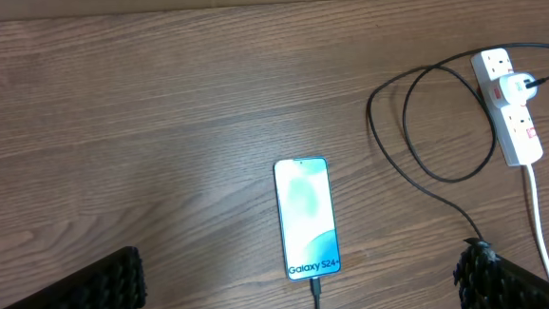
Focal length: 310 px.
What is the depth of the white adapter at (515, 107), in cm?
52.8
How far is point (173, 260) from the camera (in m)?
0.38
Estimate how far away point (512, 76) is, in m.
0.49
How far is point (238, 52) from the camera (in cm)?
44.1
